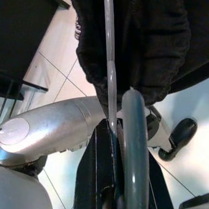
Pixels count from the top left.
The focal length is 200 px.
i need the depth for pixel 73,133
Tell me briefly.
The depth is 33.0 cm.

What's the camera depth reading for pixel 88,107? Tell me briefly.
I'd say 35.6 cm.

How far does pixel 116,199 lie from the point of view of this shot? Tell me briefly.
Somewhere near 6.5 cm.

